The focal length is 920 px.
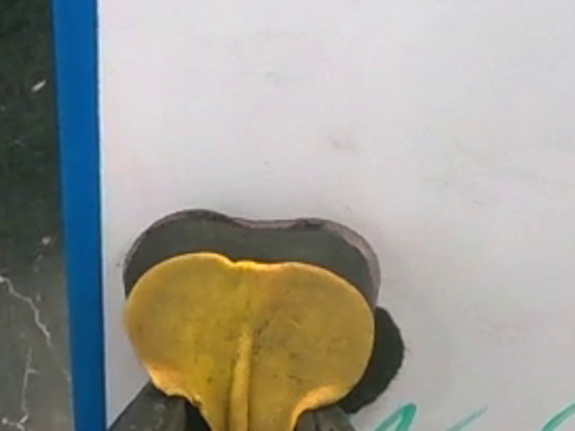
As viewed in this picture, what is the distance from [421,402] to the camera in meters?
0.152

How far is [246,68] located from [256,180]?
1.6 cm

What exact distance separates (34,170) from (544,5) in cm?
12.4

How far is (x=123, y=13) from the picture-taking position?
0.405ft

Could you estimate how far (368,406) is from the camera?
0.497 ft

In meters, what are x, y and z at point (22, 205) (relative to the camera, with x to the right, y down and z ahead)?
(-0.059, -0.002, 0.203)

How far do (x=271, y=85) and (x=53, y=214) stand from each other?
92 millimetres

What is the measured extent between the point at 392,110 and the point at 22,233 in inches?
4.05

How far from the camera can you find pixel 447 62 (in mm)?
129

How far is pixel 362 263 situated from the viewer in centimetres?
12.8

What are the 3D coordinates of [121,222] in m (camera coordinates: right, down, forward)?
(-0.024, 0.001, 0.134)

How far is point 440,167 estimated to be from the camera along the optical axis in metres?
0.136

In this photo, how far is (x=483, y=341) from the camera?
0.148 meters

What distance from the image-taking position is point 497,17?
12.6 centimetres

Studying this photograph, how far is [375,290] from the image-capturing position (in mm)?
130

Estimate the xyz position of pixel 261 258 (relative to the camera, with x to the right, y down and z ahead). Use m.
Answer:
(-0.004, 0.006, 0.127)
